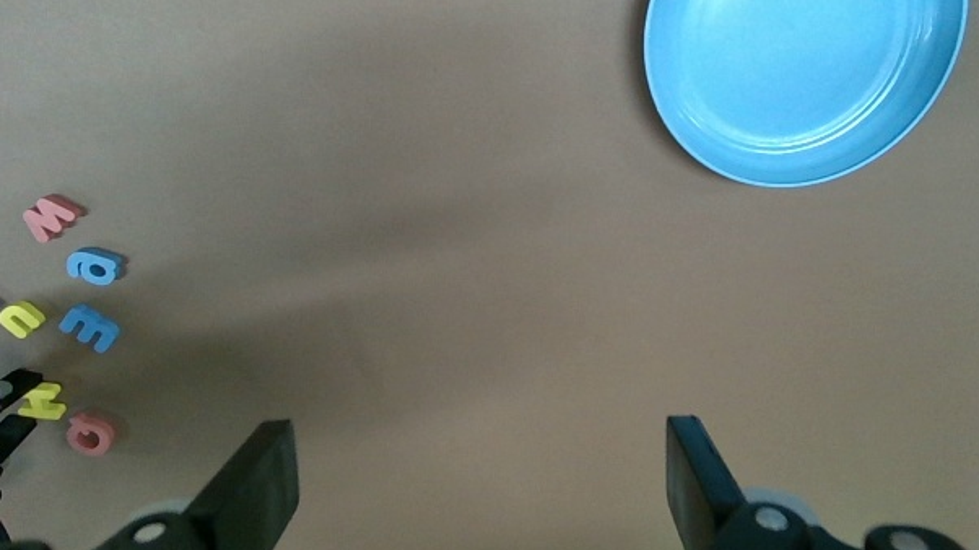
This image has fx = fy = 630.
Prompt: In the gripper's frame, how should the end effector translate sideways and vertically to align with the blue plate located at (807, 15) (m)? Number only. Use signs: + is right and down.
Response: (0.193, -0.148)

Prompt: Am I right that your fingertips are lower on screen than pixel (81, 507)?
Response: no

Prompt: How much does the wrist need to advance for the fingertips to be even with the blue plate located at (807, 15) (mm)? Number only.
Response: 251

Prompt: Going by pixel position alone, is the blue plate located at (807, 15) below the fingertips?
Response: no

